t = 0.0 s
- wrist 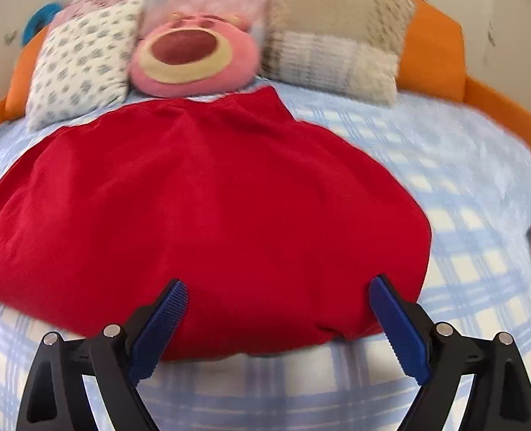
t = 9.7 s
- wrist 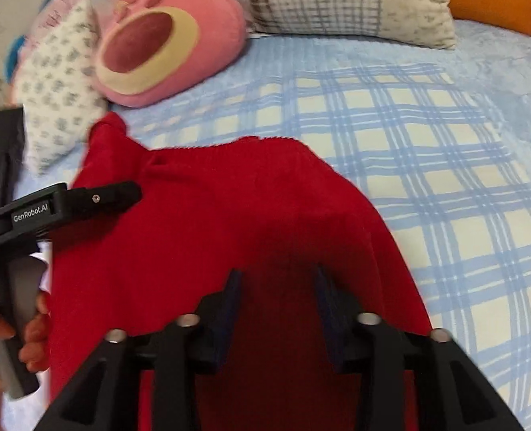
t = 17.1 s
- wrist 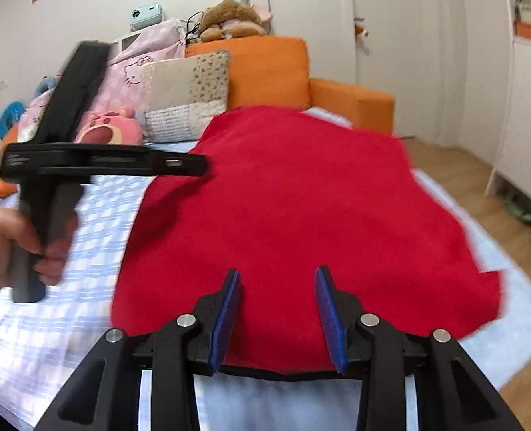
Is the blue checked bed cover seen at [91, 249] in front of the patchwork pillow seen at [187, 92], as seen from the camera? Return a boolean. True
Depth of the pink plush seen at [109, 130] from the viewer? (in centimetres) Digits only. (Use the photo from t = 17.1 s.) 81.6
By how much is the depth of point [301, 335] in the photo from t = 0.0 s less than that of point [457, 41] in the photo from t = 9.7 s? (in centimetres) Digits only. 14.4
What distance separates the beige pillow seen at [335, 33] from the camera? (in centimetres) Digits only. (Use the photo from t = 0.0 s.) 45.6
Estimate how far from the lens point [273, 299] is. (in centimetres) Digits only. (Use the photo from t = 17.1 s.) 12.2
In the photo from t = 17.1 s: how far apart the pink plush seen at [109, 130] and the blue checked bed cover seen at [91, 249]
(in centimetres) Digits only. 65.5
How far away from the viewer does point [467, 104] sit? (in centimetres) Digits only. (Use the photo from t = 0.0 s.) 61.2
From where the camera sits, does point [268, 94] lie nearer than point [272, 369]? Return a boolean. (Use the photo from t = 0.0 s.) False
